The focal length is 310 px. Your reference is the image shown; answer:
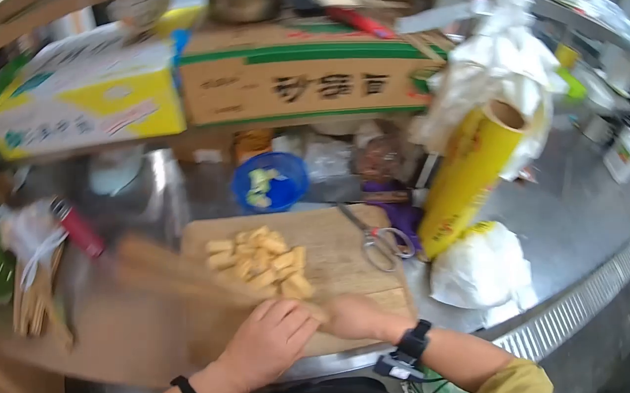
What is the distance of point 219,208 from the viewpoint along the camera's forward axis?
0.855m

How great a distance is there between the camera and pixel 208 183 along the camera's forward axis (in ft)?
2.803

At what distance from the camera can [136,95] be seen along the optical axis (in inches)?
15.82

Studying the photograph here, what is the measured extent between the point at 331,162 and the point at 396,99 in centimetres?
32.2

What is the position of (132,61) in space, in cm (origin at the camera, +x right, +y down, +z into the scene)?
(-30.7, -21.3, 39.9)

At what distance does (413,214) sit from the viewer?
2.465ft

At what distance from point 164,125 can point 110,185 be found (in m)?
0.405

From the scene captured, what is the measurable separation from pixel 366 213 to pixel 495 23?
1.649 ft

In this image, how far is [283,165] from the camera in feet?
2.558

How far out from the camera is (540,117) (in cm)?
44.9

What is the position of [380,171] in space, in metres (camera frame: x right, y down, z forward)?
(0.166, -0.063, 0.761)

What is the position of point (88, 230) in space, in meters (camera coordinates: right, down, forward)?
(-0.593, 0.103, 0.629)

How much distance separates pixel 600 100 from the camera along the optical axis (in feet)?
2.440

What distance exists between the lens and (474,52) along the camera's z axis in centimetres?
41.6

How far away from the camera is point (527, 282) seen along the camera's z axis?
0.546 meters

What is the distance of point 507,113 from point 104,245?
0.883 meters

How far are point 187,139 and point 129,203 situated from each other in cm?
24.6
